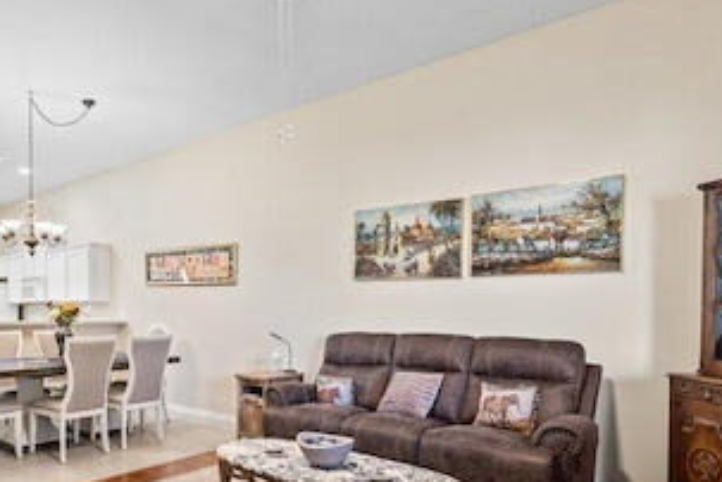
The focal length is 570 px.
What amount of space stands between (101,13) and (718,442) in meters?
4.22

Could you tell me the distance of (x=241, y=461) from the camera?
2.76 m

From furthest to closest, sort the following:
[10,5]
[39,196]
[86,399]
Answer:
1. [39,196]
2. [86,399]
3. [10,5]

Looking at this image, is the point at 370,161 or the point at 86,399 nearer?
the point at 86,399

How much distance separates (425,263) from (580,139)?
1269 mm

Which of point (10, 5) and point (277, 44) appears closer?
point (10, 5)

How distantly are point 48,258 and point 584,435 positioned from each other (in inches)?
269

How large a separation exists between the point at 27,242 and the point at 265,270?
7.83ft

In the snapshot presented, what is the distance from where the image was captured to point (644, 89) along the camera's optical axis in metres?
4.21

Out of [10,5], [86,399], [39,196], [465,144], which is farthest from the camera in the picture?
[39,196]

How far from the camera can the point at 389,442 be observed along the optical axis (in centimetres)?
364

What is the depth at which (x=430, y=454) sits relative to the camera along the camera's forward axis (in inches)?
138

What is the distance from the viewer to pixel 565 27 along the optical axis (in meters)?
4.49

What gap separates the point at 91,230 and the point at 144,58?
3.85 meters

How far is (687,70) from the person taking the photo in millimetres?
4110

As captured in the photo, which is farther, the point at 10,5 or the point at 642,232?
the point at 642,232

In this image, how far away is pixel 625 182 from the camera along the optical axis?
165 inches

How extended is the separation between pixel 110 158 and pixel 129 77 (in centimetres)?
247

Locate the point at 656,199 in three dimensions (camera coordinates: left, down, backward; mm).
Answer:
(-1650, -191, -4112)

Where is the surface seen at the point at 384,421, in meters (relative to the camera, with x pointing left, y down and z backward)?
(-0.12, 1.20, -3.80)

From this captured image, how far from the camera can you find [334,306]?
5.19 m

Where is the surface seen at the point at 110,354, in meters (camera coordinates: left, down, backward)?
(1.99, 0.89, -4.10)

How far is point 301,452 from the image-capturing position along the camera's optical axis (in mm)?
2896
